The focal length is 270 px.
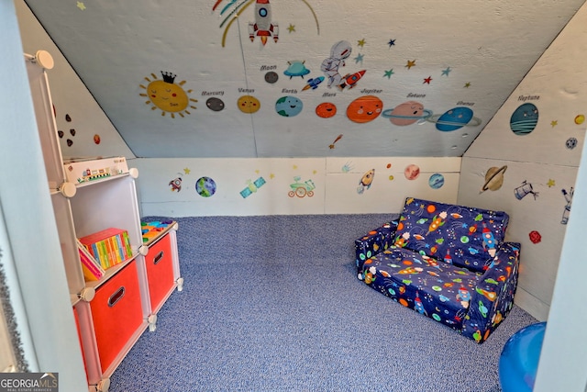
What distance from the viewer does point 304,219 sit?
268 cm

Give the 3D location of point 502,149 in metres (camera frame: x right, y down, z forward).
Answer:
(1.67, -0.37, 2.12)

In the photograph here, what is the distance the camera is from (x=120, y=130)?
87.0 inches

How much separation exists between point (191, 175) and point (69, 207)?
1479mm

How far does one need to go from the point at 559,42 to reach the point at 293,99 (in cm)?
166

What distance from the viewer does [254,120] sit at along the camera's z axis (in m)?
2.14

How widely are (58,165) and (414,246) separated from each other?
2.50 metres

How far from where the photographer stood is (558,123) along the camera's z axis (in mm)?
1683

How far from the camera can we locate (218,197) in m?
2.63

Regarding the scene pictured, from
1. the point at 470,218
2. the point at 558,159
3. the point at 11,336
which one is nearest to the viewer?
the point at 11,336

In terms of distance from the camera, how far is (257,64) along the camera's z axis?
1688mm

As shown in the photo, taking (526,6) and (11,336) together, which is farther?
(526,6)

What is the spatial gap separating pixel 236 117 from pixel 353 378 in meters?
1.89

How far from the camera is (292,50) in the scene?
1.60m

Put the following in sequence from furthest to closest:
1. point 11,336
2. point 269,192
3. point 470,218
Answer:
point 269,192, point 470,218, point 11,336

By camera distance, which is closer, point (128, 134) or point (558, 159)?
point (558, 159)

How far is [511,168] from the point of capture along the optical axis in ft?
6.69

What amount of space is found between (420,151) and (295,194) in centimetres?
126

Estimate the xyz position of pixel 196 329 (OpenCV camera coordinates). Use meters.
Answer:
(-0.64, 0.88, 1.75)

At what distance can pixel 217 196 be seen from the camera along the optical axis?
262 centimetres

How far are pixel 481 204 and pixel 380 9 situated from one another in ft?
6.17

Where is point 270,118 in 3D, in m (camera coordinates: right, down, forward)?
(-0.19, -0.62, 2.13)

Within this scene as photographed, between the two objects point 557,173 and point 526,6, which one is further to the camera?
point 557,173
